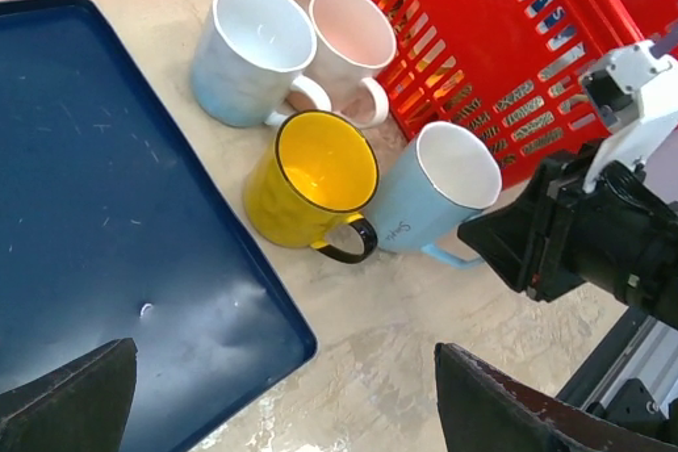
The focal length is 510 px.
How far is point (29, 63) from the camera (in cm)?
39.5
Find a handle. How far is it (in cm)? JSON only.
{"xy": [358, 221], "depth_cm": 39.0}
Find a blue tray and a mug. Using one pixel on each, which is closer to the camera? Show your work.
Blue tray: at (57, 221), depth ≈ 36.7 cm
Mug: at (313, 179), depth ≈ 45.8 cm
Compare the depths: 36.7 < 45.8
Answer: blue tray
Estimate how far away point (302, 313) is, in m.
0.433
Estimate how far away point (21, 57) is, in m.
0.394
